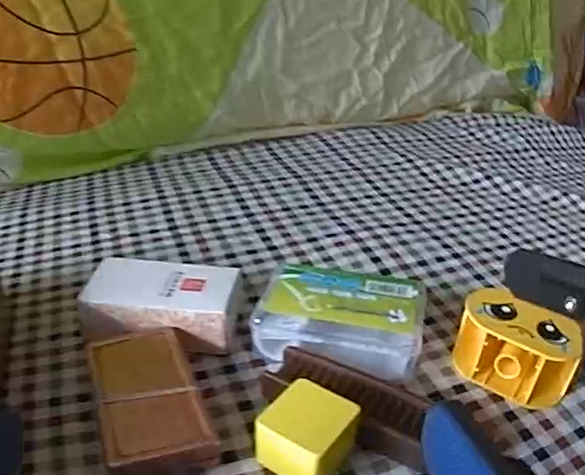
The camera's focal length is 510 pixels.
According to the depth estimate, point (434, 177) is 42.7 cm from the camera.
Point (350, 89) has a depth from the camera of 49.2 cm.
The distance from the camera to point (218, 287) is 23.9 cm.
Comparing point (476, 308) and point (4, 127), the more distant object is point (4, 127).
